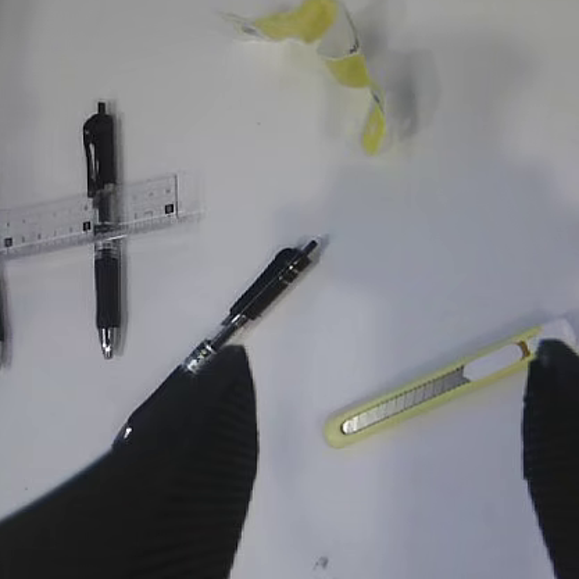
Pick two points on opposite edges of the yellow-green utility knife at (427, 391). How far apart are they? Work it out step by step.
Actual size ≈ 12.7 cm
Edge pixels: (325, 437), (572, 328)
Apparent size = √((572 − 325)² + (437 − 328)²) = 270 px
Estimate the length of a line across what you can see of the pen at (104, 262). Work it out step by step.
Actual size ≈ 14.6 cm
Edge pixels: (97, 104), (109, 357)
Apparent size = √((109 − 97)² + (357 − 104)²) = 253 px
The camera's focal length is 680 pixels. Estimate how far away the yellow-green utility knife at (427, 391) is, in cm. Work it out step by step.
Depth = focal length × actual size / apparent size = 680 × 12.7 / 270 = 32.0 cm
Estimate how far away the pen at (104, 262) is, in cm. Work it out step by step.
Depth = focal length × actual size / apparent size = 680 × 14.6 / 253 = 39.2 cm
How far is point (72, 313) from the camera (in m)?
0.382
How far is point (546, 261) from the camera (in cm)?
32.6
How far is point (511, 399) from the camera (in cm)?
31.6
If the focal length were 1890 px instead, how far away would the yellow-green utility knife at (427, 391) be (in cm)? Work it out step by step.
Depth = focal length × actual size / apparent size = 1890 × 12.7 / 270 = 88.9 cm
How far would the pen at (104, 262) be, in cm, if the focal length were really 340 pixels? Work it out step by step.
Depth = focal length × actual size / apparent size = 340 × 14.6 / 253 = 19.6 cm
